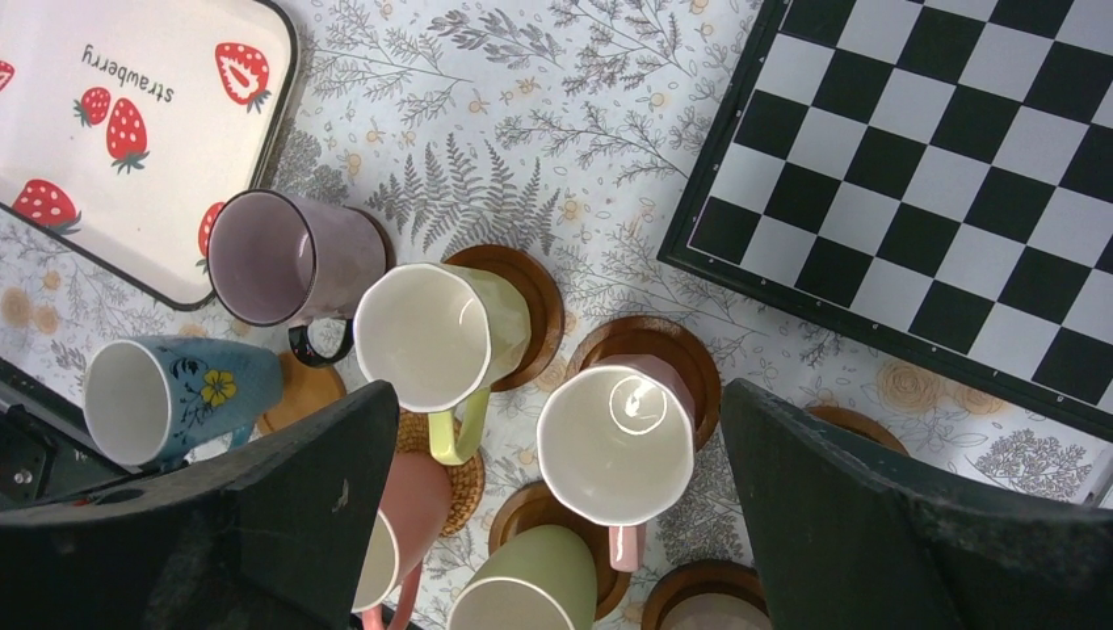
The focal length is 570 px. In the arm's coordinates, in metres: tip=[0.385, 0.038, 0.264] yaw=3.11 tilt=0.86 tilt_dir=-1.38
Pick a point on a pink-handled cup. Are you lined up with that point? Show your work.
Pink-handled cup: at (616, 449)
Spot straight below the gripper: (652, 331)
Error right in the image ≈ -0.017 m
Error up in the image ≈ -0.070 m
Image right, in the arm's axes = (cos(yaw), sin(yaw)) = (cos(3.11), sin(3.11)) = (-1.000, 0.032)
Image up, in the arm's axes = (-sin(yaw), cos(yaw)) = (-0.032, -1.000)
Move = error right · image right + error up · image up = -0.017 · (-1.000, 0.032) + (-0.070) · (-0.032, -1.000) = (0.019, 0.069) m
Target = tip + move = (0.385, 0.038) + (0.019, 0.069) = (0.404, 0.107) m
Length of the move = √(0.019² + 0.069²) = 0.072 m
Lined up (within 0.02 m)? 0.072 ≥ 0.02, so no
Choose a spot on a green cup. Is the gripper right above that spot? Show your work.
Green cup: at (526, 570)
Spot straight below the gripper: (652, 331)
Error right in the image ≈ -0.064 m
Error up in the image ≈ -0.136 m
Image right, in the arm's axes = (cos(yaw), sin(yaw)) = (cos(3.11), sin(3.11)) = (-1.000, 0.032)
Image up, in the arm's axes = (-sin(yaw), cos(yaw)) = (-0.032, -1.000)
Move = error right · image right + error up · image up = -0.064 · (-1.000, 0.032) + (-0.136) · (-0.032, -1.000) = (0.068, 0.134) m
Target = tip + move = (0.385, 0.038) + (0.068, 0.134) = (0.453, 0.172) m
Length of the move = √(0.068² + 0.134²) = 0.150 m
Lined up (within 0.02 m)? 0.150 ≥ 0.02, so no
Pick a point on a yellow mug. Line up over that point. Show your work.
Yellow mug: at (442, 315)
Spot straight below the gripper: (652, 331)
Error right in the image ≈ -0.133 m
Error up in the image ≈ 0.011 m
Image right, in the arm's axes = (cos(yaw), sin(yaw)) = (cos(3.11), sin(3.11)) = (-1.000, 0.032)
Image up, in the arm's axes = (-sin(yaw), cos(yaw)) = (-0.032, -1.000)
Move = error right · image right + error up · image up = -0.133 · (-1.000, 0.032) + 0.011 · (-0.032, -1.000) = (0.133, -0.015) m
Target = tip + move = (0.385, 0.038) + (0.133, -0.015) = (0.518, 0.023) m
Length of the move = √(0.133² + (-0.015)²) = 0.134 m
Lined up before the move (within 0.02 m)? 0.134 ≥ 0.02, so no
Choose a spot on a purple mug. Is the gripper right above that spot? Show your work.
Purple mug: at (292, 239)
Spot straight below the gripper: (652, 331)
Error right in the image ≈ -0.277 m
Error up in the image ≈ 0.068 m
Image right, in the arm's axes = (cos(yaw), sin(yaw)) = (cos(3.11), sin(3.11)) = (-1.000, 0.032)
Image up, in the arm's axes = (-sin(yaw), cos(yaw)) = (-0.032, -1.000)
Move = error right · image right + error up · image up = -0.277 · (-1.000, 0.032) + 0.068 · (-0.032, -1.000) = (0.275, -0.077) m
Target = tip + move = (0.385, 0.038) + (0.275, -0.077) = (0.660, -0.039) m
Length of the move = √(0.275² + (-0.077)²) = 0.286 m
Lined up (within 0.02 m)? 0.286 ≥ 0.02, so no
